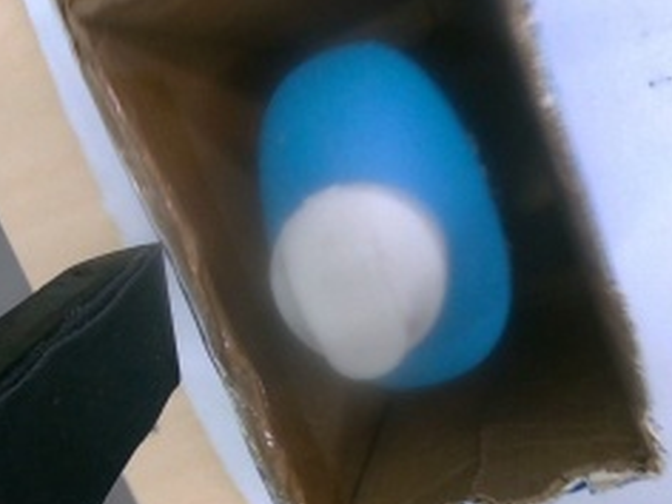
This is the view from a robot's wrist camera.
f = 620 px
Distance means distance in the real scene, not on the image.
<question>Determine the distance from the point at (314, 434) to the point at (454, 152).</question>
<answer>approx 3.8 inches</answer>
<question>In this picture, how far from the camera is the point at (474, 482)?</question>
<answer>About 6.4 inches.</answer>
<question>Which is closer to the camera if you compare the point at (402, 289) and the point at (294, 345)?</question>
<answer>Closer: the point at (402, 289)</answer>
<question>From the camera, how far is the point at (371, 471)?</question>
<answer>The camera is 7.9 inches from the point at (371, 471).</answer>
<question>Could you estimate how far the point at (49, 86) is from the camera?</question>
<answer>The depth is 14.4 inches.</answer>
<question>Which is nearest the camera out of the point at (454, 152) and the point at (314, 434)?</question>
<answer>The point at (454, 152) is nearer the lens.</answer>
<question>How far off is the point at (474, 482) from the point at (49, 86)?</question>
<answer>That's roughly 12.6 inches.</answer>
